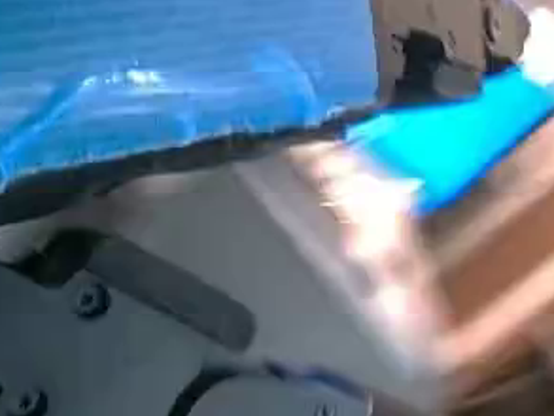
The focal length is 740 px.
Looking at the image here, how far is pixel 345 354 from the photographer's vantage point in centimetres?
98.9

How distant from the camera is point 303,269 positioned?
972 mm

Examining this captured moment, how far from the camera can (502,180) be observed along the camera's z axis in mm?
4695

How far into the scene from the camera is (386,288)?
145.3 centimetres

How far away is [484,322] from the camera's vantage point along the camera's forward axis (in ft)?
13.134
